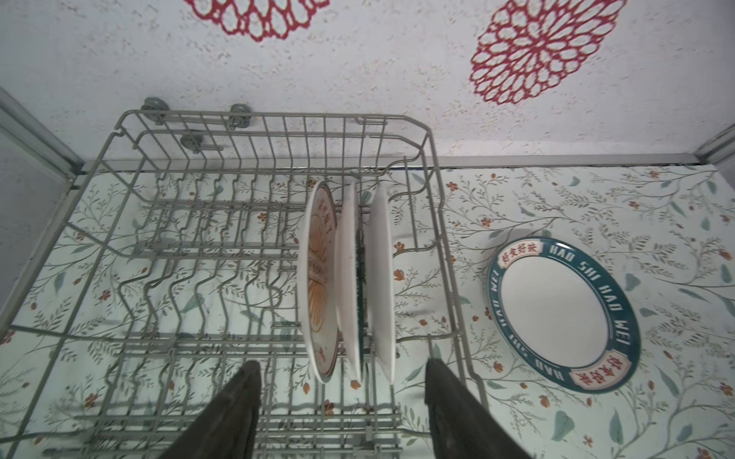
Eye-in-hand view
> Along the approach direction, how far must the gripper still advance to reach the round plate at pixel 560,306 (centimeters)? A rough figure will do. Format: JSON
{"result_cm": 20}
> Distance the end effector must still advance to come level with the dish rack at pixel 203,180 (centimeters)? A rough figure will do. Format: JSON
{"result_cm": 35}
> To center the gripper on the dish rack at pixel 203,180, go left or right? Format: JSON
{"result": "left"}
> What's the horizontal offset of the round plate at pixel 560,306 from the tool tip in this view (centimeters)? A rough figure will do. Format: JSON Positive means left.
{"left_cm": -29}
